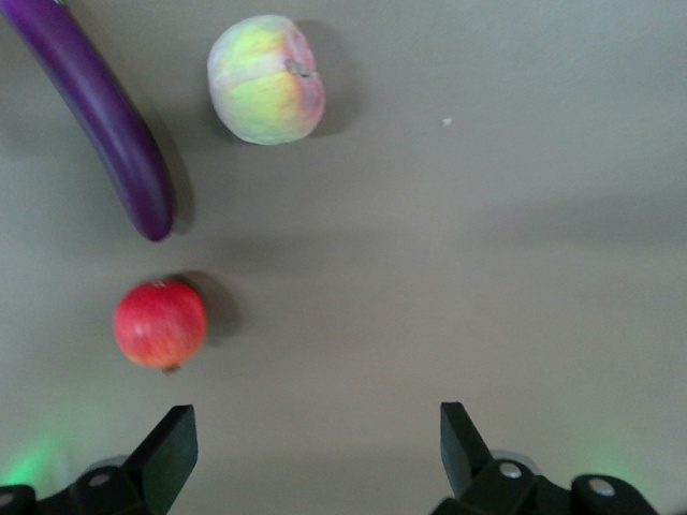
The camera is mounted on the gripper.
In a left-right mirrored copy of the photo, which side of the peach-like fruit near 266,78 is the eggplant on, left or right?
right
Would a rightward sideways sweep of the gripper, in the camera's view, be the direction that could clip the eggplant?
no
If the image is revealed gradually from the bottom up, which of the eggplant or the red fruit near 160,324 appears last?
the eggplant
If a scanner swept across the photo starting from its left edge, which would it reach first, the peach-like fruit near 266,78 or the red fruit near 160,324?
the red fruit
